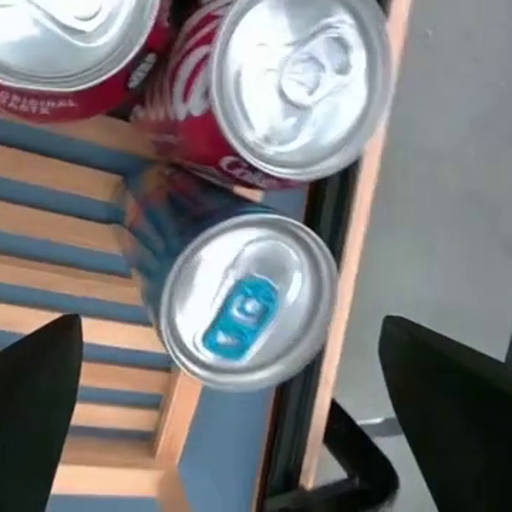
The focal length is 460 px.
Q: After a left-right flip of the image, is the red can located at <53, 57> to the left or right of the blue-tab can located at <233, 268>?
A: right
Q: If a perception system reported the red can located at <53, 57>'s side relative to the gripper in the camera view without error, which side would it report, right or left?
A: left
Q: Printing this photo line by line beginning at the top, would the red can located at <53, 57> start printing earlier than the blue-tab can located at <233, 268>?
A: yes
